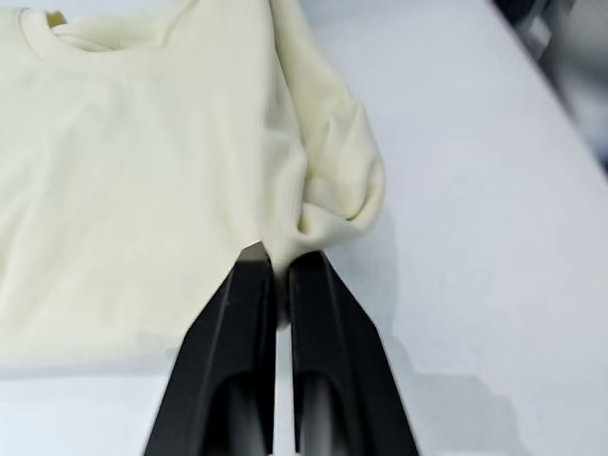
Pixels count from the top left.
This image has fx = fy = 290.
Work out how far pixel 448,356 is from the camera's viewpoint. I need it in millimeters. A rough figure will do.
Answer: 113 millimetres
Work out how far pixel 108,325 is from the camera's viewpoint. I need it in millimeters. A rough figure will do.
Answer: 124 millimetres
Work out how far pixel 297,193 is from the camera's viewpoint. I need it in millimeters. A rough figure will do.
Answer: 91 millimetres
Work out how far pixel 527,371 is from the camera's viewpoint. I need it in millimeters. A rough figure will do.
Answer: 109 millimetres
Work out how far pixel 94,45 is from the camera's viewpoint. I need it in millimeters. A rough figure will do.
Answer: 215 millimetres
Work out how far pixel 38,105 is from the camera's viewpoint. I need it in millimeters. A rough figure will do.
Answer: 192 millimetres
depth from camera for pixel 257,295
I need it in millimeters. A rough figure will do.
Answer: 66 millimetres
